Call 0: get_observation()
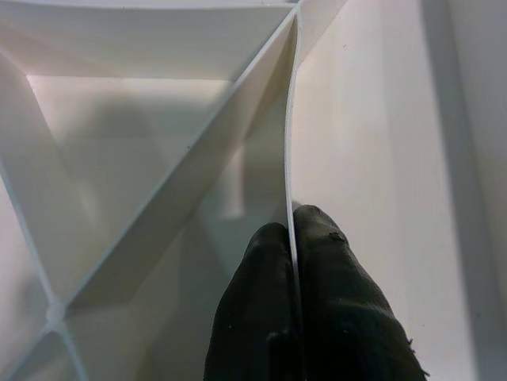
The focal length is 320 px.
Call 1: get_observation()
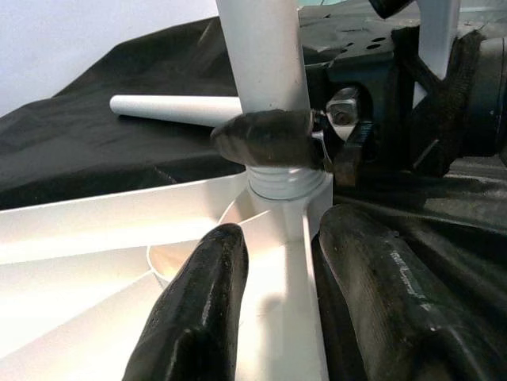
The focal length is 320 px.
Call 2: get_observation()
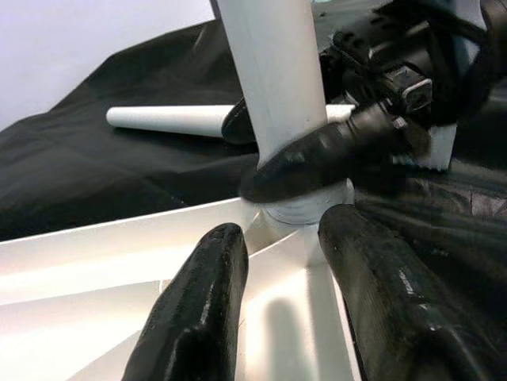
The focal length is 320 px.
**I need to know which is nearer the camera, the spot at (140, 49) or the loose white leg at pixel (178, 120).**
the loose white leg at pixel (178, 120)

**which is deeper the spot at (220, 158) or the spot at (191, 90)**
the spot at (191, 90)

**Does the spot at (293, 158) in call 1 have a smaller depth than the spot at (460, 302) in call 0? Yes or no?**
no

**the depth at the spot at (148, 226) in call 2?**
approx. 20.6 centimeters

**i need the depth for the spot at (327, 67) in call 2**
approx. 19.2 centimeters

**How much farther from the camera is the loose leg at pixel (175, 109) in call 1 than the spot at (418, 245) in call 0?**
24.8 centimeters

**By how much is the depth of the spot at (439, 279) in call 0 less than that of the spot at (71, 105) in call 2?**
37.6 centimeters

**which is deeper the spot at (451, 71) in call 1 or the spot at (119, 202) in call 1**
the spot at (119, 202) in call 1

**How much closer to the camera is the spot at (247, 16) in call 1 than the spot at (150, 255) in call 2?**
7.8 centimeters

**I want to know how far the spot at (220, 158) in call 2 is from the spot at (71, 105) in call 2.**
approx. 31.9 centimeters

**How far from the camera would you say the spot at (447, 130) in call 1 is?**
approx. 12.2 centimeters

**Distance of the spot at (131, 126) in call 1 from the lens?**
approx. 37.8 centimeters

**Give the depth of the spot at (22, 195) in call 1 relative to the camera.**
approx. 29.3 centimeters

